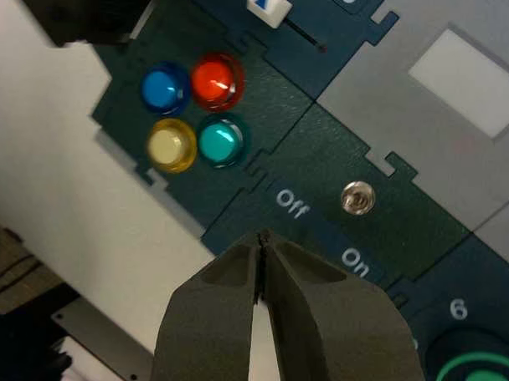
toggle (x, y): (357, 199)
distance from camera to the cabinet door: not in this picture
